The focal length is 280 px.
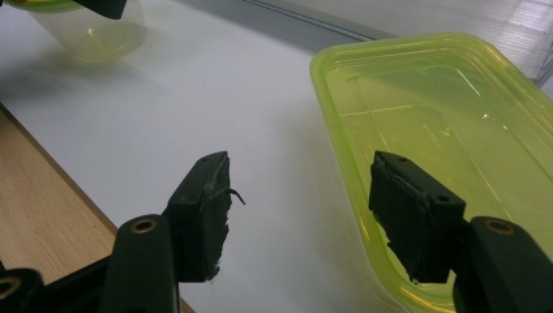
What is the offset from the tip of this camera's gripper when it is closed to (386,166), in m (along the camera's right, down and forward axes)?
(0.026, -0.003, -0.023)

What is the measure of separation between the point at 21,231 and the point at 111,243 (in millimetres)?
59

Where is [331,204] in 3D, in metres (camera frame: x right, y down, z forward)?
(0.034, 0.029, 0.172)

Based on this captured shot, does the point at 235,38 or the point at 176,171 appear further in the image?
the point at 235,38

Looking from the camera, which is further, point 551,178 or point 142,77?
point 142,77

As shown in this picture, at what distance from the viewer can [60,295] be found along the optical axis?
0.06 metres

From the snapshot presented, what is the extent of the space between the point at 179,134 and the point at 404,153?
159mm

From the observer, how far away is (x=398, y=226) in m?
0.08

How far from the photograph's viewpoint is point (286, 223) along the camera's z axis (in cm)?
16.6

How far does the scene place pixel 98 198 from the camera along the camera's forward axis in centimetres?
18.2

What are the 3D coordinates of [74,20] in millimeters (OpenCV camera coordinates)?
(-168, -114, 235)

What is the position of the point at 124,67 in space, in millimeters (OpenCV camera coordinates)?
(-142, -84, 265)

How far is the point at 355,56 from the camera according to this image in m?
0.20

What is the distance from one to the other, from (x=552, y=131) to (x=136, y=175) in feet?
0.86

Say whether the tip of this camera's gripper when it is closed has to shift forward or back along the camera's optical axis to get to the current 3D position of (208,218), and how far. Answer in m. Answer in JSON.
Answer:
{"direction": "back", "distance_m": 0.038}

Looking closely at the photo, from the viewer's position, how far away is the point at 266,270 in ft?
0.50

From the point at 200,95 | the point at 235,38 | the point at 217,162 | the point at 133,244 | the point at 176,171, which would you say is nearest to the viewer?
the point at 133,244

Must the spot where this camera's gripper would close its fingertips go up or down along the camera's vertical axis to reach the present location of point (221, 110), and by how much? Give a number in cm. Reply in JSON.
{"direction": "up", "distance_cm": 4.3}

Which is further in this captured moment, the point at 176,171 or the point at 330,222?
the point at 176,171

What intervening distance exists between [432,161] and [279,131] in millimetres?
103

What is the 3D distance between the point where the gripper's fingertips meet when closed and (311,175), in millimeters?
74

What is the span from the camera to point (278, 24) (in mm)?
291

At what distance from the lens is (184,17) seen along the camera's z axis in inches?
12.24

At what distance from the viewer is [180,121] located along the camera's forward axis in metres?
0.22

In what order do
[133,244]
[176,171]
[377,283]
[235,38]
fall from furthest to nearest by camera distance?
[235,38] > [176,171] > [377,283] > [133,244]

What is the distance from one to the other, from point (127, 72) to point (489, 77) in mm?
294

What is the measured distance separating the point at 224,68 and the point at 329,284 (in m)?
0.20
